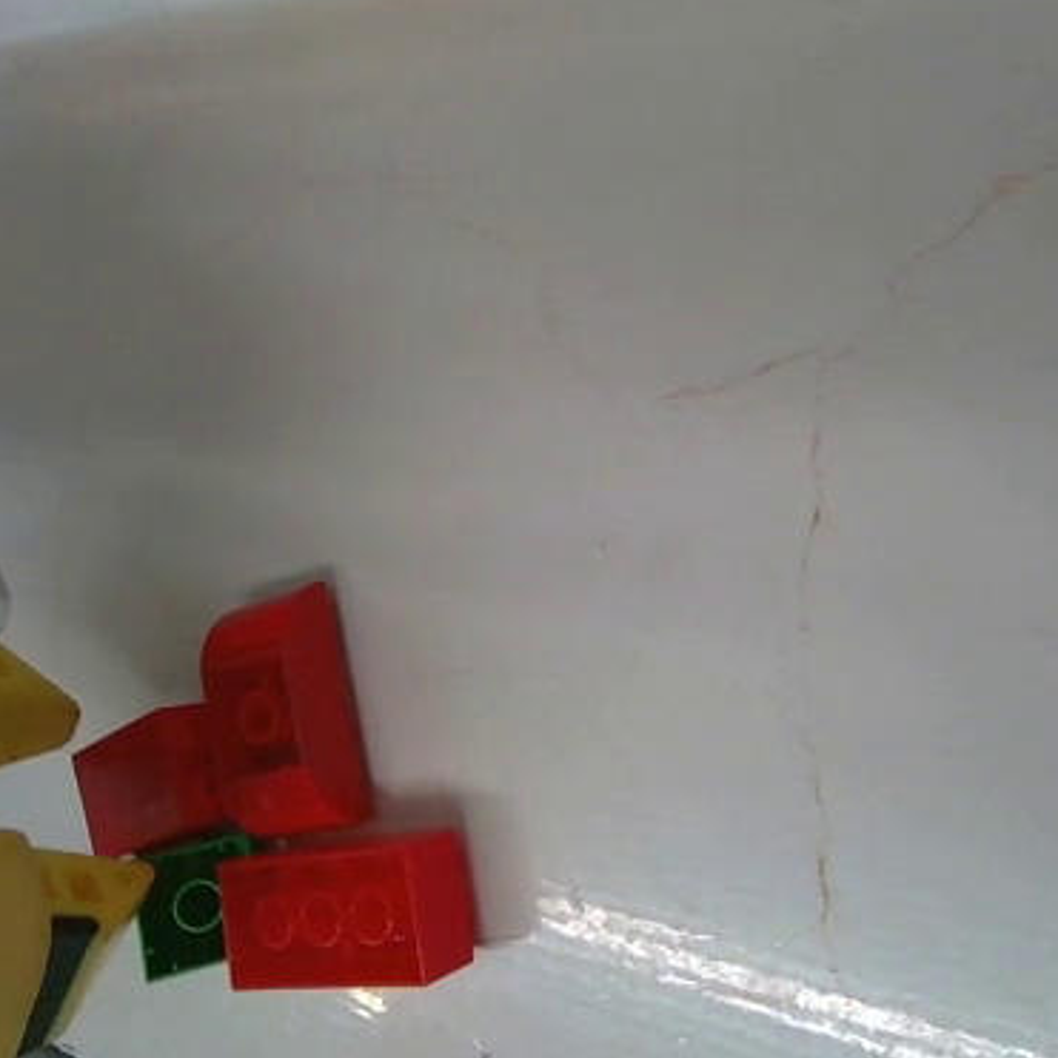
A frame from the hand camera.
<question>Sweeping the red lego seen at (355, 916) closer to the green lego seen at (178, 919): fingers go on which side of the red lego seen at (355, 916), right or left, in the camera view?</question>
<answer>right</answer>
<question>Suppose a caption reads 'the green lego seen at (178, 919) appears on the right side of the red lego seen at (355, 916)'. Is the caption correct?</question>
<answer>no</answer>
